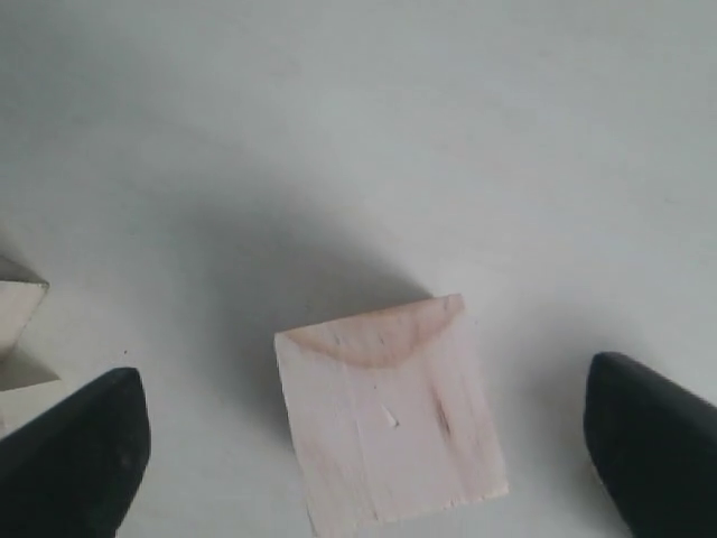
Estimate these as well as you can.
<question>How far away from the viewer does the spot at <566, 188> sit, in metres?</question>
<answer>0.233</answer>
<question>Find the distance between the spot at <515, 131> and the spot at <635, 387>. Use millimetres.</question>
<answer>156</answer>
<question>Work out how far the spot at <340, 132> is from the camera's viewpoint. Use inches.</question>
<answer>9.4</answer>
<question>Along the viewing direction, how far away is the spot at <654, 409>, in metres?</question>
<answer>0.095</answer>
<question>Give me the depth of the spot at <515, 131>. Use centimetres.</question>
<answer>23.6</answer>
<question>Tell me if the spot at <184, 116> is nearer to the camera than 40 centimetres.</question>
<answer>Yep.</answer>
